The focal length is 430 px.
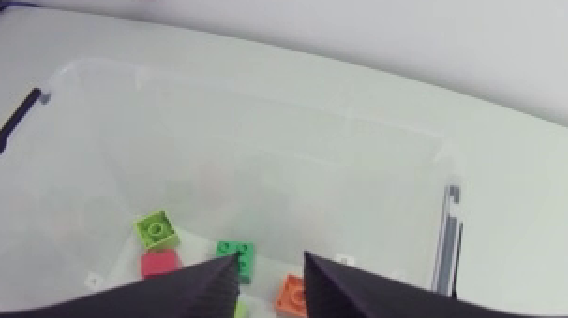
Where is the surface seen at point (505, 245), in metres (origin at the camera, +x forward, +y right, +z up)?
(0.373, 0.217, -0.086)

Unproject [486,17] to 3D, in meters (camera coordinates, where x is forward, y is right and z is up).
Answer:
(0.426, 0.230, 0.159)

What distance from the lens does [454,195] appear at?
21.5 centimetres

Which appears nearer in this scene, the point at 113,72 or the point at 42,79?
the point at 113,72

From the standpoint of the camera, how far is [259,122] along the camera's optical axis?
0.27 meters

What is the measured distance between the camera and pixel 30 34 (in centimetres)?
62.6

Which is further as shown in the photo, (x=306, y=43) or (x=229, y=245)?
(x=306, y=43)

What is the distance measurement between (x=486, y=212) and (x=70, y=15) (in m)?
0.70

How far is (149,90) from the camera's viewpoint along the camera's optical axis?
276mm

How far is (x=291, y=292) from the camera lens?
0.33 meters

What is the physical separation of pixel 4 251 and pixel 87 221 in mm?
90

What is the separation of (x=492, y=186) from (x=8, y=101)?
0.64 metres

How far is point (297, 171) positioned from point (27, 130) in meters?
0.19

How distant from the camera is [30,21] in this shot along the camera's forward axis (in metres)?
0.65

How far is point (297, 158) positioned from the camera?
276 mm

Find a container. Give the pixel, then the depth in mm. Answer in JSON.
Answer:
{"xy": [239, 146], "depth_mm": 286}

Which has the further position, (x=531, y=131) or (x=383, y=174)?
(x=531, y=131)

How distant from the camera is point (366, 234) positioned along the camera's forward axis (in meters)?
0.31
